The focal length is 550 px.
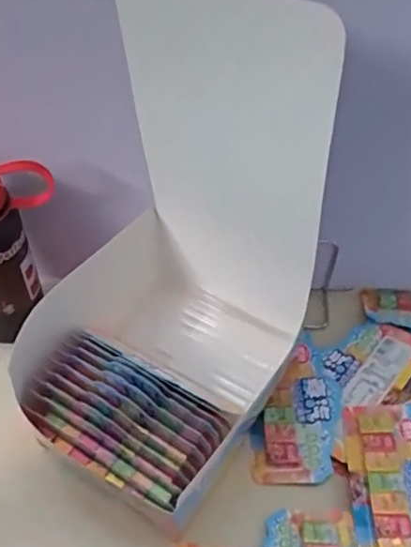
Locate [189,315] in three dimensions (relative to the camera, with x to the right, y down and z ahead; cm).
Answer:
(-1.6, 4.0, 51.8)

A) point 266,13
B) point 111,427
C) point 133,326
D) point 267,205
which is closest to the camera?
point 266,13

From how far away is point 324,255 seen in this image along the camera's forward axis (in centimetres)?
51.9

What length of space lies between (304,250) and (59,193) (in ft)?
0.697

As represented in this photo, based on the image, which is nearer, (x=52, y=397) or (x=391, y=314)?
(x=52, y=397)

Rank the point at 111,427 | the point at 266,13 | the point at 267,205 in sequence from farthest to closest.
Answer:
1. the point at 267,205
2. the point at 111,427
3. the point at 266,13

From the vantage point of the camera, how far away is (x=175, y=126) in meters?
0.394

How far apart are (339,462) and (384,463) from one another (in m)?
0.036

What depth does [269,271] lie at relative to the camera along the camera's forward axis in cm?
49.6

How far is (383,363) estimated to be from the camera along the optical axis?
0.500 meters

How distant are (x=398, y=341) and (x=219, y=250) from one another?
18.7 centimetres

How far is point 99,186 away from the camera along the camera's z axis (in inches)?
18.84

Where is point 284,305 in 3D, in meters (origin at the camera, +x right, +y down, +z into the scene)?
(0.073, 0.030, 0.511)

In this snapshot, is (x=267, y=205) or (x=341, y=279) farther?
(x=341, y=279)

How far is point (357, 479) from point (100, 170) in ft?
1.055

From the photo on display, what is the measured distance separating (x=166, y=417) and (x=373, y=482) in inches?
6.56

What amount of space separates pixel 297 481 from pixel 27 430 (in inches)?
8.80

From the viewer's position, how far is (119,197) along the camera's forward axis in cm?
50.3

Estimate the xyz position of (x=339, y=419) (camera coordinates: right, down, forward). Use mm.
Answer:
(113, 124, 466)

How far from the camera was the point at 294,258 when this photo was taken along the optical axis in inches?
19.04

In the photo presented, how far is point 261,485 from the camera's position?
1.437 ft

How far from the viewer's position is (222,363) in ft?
1.678
